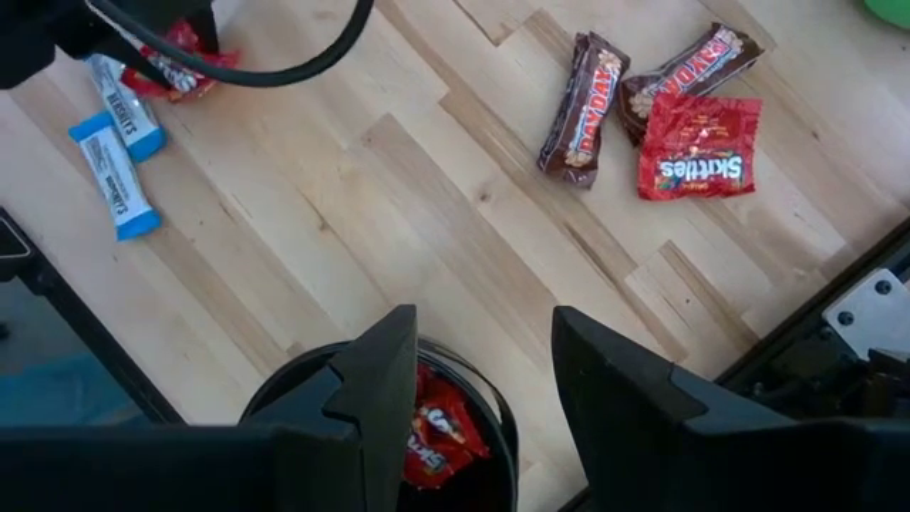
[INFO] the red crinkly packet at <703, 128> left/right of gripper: right
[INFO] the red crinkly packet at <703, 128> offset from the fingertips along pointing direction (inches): 8.8
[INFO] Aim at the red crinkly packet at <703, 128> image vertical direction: up
